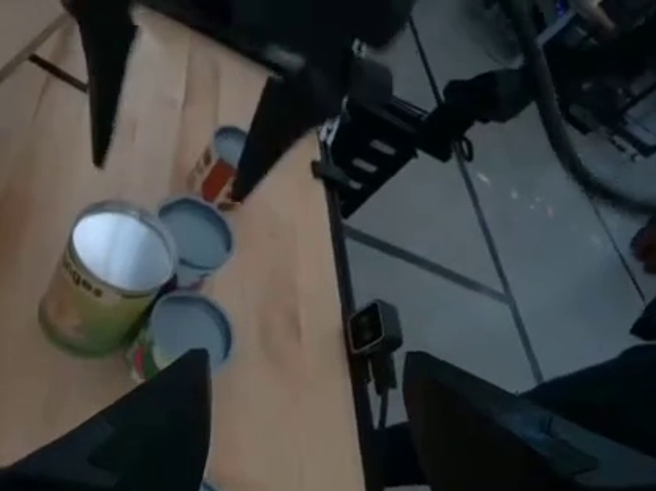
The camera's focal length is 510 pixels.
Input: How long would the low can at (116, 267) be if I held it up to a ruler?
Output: 11.1 centimetres
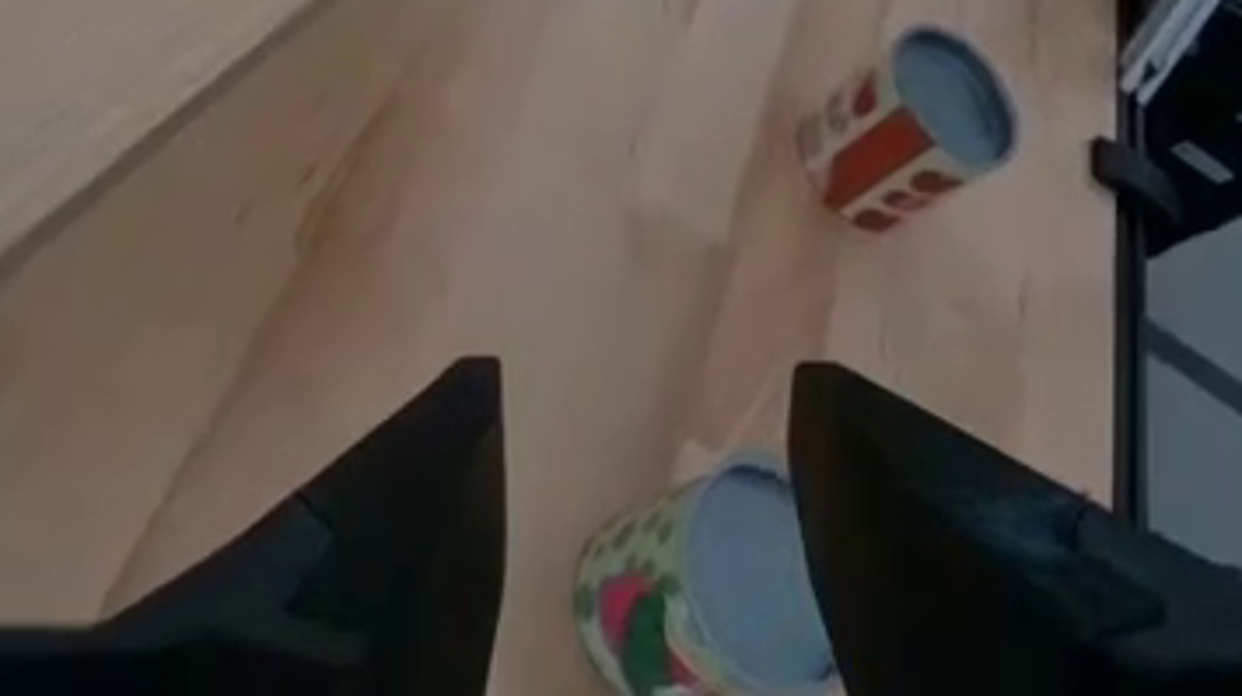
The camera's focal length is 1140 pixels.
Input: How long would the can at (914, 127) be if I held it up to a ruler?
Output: 8.5 centimetres
